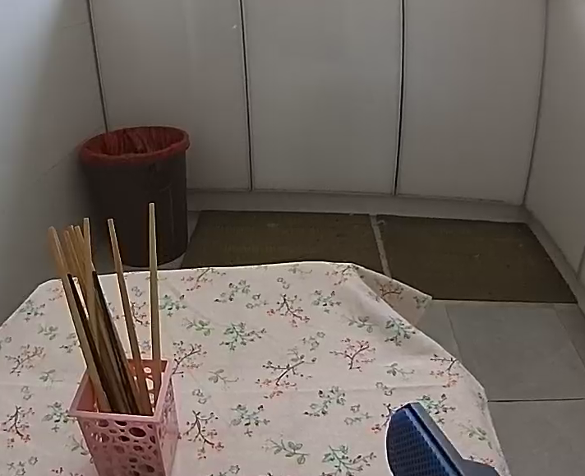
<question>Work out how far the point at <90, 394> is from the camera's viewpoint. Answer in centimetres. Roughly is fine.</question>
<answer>about 40 centimetres</answer>
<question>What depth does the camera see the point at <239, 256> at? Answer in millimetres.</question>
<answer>about 1267 millimetres</answer>
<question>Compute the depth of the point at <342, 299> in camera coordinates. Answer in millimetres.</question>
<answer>about 663 millimetres</answer>
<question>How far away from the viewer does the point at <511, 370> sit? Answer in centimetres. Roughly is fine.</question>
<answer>about 92 centimetres</answer>
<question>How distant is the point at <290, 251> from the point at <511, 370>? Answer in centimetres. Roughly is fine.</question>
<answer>about 62 centimetres</answer>
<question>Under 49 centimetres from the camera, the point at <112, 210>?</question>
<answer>no</answer>
